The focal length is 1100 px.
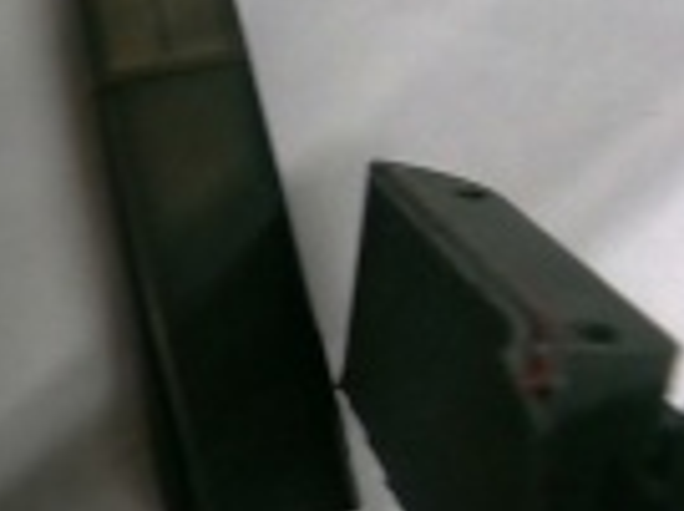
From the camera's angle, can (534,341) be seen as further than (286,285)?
No

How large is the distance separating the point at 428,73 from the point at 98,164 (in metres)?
0.04

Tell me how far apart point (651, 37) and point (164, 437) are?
0.221 ft

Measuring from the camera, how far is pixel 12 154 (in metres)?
0.11

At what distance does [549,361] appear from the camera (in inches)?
2.95

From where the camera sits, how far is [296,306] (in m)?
0.10

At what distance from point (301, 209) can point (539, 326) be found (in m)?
0.04

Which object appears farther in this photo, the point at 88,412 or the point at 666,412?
the point at 88,412

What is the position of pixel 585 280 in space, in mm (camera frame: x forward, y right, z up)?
(84, 16, -2)

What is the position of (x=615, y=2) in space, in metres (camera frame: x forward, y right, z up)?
(0.128, 0.028, 0.027)

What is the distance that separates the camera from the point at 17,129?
0.355 ft

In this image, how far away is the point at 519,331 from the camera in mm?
77

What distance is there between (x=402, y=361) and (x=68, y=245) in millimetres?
37

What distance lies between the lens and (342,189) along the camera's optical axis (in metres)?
0.12

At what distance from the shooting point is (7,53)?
0.358ft

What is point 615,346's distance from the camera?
0.08 m

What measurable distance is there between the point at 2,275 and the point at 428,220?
0.04 m

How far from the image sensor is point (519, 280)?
8.2cm

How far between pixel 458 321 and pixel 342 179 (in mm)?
36

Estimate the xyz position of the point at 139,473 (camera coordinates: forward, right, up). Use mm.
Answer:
(106, -20, -21)

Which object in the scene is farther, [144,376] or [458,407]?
[144,376]
